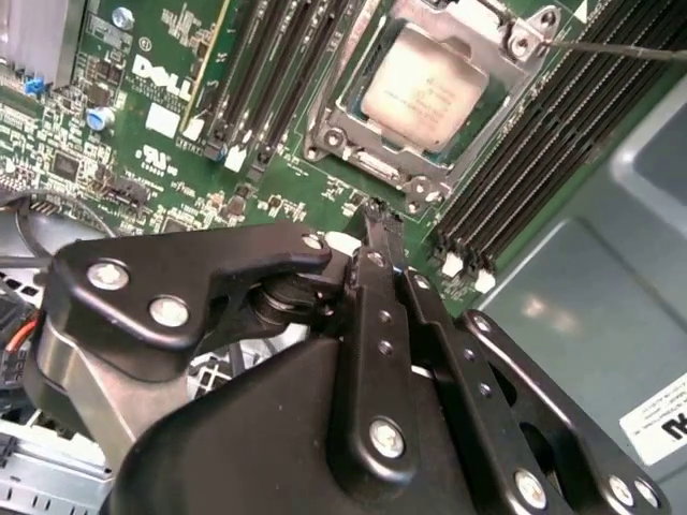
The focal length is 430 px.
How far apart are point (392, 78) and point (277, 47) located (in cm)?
4.8

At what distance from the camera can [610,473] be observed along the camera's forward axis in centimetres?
8.3

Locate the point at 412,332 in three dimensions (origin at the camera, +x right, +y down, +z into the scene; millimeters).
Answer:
(18, 20, 109)

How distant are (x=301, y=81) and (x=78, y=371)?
0.484ft

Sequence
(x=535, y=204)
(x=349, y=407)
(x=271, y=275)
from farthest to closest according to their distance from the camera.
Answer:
(x=535, y=204)
(x=271, y=275)
(x=349, y=407)

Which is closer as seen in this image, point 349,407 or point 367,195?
point 349,407

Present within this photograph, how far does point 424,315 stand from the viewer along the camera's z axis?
10.8cm

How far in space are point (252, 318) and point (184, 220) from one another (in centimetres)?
13.0

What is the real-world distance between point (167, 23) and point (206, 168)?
63mm

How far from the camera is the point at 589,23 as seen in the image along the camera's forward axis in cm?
16.5

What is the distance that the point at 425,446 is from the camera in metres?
0.07

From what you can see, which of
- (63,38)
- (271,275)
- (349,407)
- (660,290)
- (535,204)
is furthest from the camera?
(535,204)

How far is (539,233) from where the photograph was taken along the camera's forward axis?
8.42 inches

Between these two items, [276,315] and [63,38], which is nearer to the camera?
[276,315]

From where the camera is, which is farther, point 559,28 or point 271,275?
point 559,28

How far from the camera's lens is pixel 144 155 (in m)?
0.20

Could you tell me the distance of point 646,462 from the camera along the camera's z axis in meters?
0.12

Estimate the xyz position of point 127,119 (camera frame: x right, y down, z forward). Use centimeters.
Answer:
(-9.8, -6.2, 19.2)

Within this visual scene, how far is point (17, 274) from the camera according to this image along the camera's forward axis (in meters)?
0.23

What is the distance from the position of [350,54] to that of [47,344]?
5.98 inches

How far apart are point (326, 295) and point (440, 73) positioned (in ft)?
0.36

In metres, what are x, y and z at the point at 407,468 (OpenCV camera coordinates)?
(0.009, 0.030, 0.060)

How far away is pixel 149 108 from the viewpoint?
18.9cm
